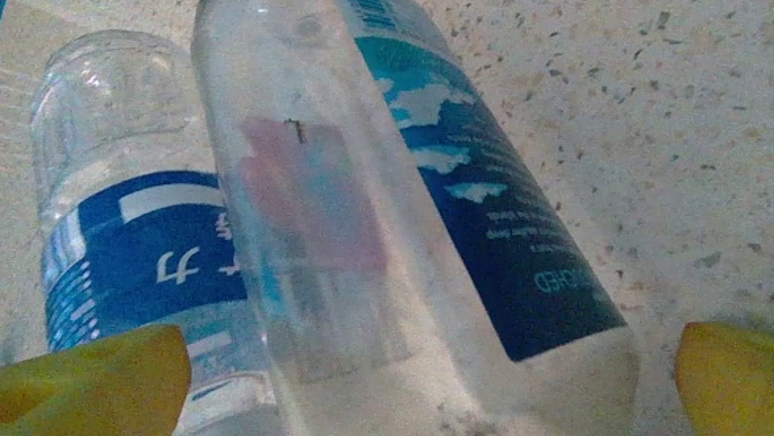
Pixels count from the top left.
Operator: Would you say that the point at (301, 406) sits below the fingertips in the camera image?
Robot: Yes
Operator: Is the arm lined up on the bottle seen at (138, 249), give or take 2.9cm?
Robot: No
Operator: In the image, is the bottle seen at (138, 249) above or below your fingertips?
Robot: Above
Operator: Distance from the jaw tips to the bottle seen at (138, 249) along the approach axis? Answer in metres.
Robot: 0.033
